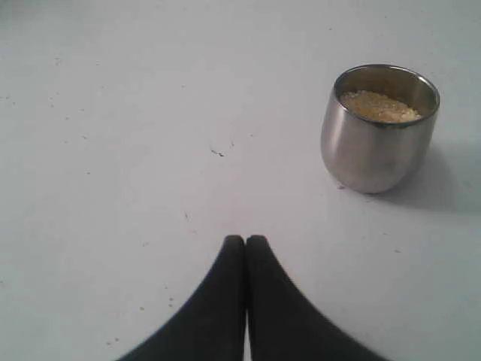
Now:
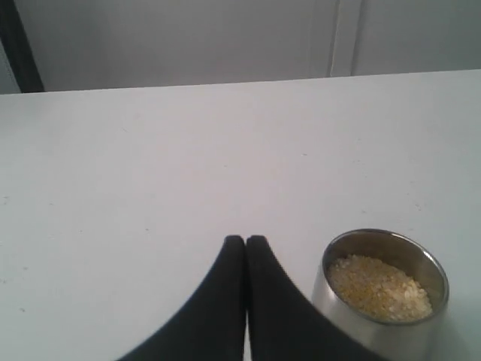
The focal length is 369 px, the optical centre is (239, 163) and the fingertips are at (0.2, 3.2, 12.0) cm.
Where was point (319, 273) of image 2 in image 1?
[331, 97]
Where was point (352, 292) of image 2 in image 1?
[357, 112]
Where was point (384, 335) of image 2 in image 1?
[381, 139]
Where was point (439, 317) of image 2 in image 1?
[427, 124]
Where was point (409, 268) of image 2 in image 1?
[409, 100]
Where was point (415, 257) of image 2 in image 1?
[412, 86]
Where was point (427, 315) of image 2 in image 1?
[416, 119]
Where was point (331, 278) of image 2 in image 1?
[342, 101]
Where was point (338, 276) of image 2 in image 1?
[347, 101]
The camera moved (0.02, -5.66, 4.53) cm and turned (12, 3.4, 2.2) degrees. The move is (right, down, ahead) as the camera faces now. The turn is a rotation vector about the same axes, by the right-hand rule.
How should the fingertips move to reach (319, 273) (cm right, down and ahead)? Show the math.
Match in image 1: (331, 97)
Lens distortion: small
With the camera's turn undone = (331, 97) rotated by (-12, -3.4, -2.2) degrees = (306, 172)
Disparity in y = 172 - 273 = -101 px
Pixels from centre = 172 - 163 = 9 px
Depth = (focal length * move down - pixels from centre * move ahead) / disparity = (369 * (-5.66) - 9 * 4.53) / (-101) = (-2088.54 - 40.77) / (-101) = -2129.31 / (-101) = 21.1 cm
Right of the camera = (x - centre x) * depth / focal length = (319 - 239) * 21.1 / 369 = 4.6 cm
Down from the camera = (y - centre y) * depth / focal length = (273 - 163) * 21.1 / 369 = 6.3 cm
From the fingertips = (right, down, depth) - fingertips = (4.6, 6.3, 21.1) - (0.2, 3.2, 12.0) = (4.4, 3.1, 9.1) cm
Would the fingertips close on that exact spot? no
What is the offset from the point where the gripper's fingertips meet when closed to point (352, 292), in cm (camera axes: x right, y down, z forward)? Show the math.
Match in image 1: (357, 112)
Lens distortion: small
With the camera's turn undone = (357, 112) rotated by (-12, -3.4, -2.2) degrees = (332, 186)
Disparity in y = 186 - 292 = -106 px
Pixels from centre = 186 - 163 = 23 px
Depth = (focal length * move down - pixels from centre * move ahead) / disparity = (369 * (-5.66) - 23 * 4.53) / (-106) = (-2088.54 - 104.19) / (-106) = -2192.73 / (-106) = 20.7 cm
Right of the camera = (x - centre x) * depth / focal length = (352 - 239) * 20.7 / 369 = 6.3 cm
Down from the camera = (y - centre y) * depth / focal length = (292 - 163) * 20.7 / 369 = 7.2 cm
From the fingertips = (right, down, depth) - fingertips = (6.3, 7.2, 20.7) - (0.2, 3.2, 12.0) = (6.1, 4.0, 8.7) cm
Would the fingertips close on that exact spot? no
